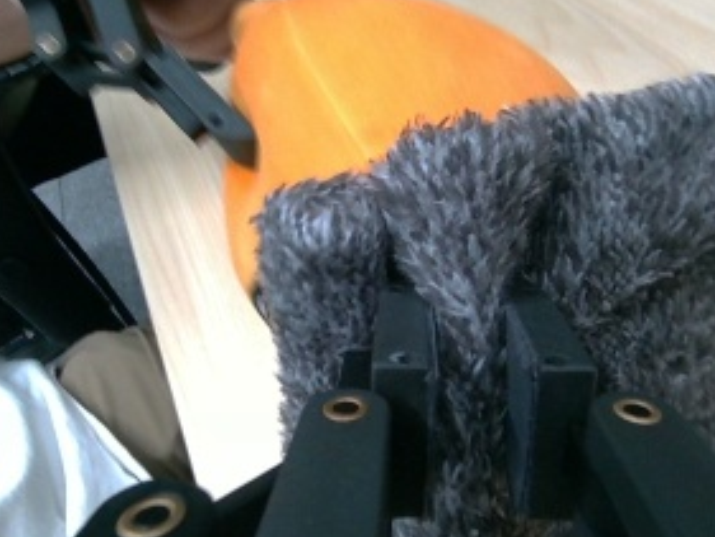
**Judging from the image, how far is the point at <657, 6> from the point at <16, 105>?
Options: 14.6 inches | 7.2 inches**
14.6 inches

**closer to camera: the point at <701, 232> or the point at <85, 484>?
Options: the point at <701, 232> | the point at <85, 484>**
the point at <701, 232>

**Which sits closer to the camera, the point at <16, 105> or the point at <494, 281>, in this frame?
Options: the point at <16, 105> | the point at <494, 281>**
the point at <494, 281>

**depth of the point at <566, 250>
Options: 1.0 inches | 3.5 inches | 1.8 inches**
3.5 inches

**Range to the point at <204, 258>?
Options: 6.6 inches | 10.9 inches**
10.9 inches

